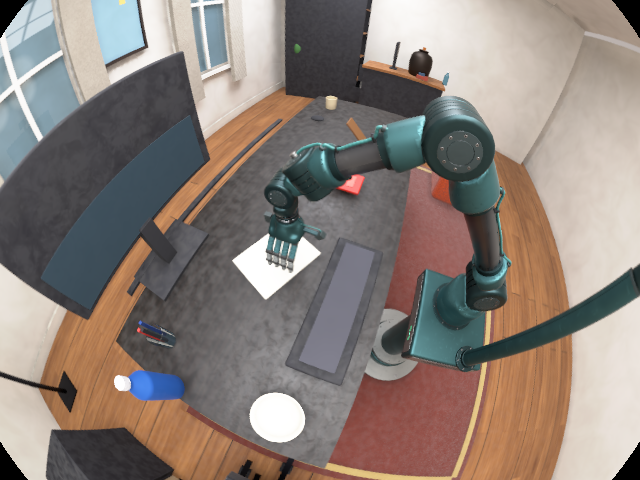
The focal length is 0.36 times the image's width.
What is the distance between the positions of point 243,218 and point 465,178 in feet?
2.703

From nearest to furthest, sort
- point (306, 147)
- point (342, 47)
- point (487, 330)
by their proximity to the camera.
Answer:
point (306, 147) < point (487, 330) < point (342, 47)

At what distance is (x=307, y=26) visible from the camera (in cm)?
233.8

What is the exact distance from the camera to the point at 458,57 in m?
2.212

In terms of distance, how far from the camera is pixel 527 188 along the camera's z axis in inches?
100.34

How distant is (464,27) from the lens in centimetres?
177.3

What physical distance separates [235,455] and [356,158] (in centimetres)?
161.2

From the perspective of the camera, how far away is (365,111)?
5.159ft

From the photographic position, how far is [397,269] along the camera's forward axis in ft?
5.354

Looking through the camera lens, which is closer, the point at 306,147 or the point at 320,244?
the point at 306,147

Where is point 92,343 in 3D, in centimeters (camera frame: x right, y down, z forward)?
(-188.1, 85.6, 106.1)

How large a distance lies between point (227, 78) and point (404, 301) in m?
3.363

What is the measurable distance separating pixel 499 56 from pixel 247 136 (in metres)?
3.968

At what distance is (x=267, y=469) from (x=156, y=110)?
1780 mm

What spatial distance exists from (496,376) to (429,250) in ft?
3.971

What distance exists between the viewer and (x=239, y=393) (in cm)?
54.4

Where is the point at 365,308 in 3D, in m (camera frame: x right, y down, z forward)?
(0.147, 0.222, 0.706)

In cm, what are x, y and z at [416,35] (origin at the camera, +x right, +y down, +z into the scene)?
(145.1, -307.5, 222.2)

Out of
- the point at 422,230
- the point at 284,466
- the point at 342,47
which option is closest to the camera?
the point at 284,466

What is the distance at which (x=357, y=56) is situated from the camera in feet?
8.373

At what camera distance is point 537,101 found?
1980 mm

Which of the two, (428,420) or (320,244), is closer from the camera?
(320,244)

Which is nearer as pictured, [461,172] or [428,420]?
[461,172]
